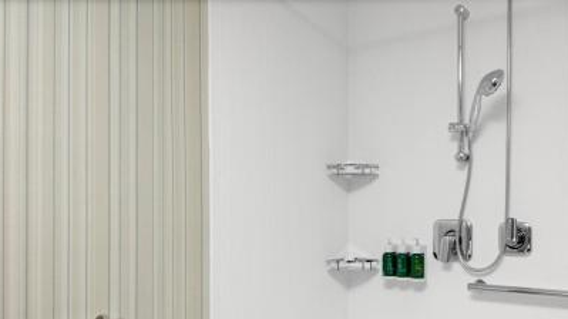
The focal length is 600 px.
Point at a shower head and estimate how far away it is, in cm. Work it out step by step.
Location: (480, 94)
Edge pixels: (469, 137), (496, 70)
Apparent size = √((496 − 469)² + (137 − 70)²) = 72 px
True size ≈ 25.4 cm
Depth = focal length × true size ÷ apparent size = 600 × 25.4 ÷ 72 = 211.7 cm
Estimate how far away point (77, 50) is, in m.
1.617
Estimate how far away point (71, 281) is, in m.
1.616
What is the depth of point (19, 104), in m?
1.518
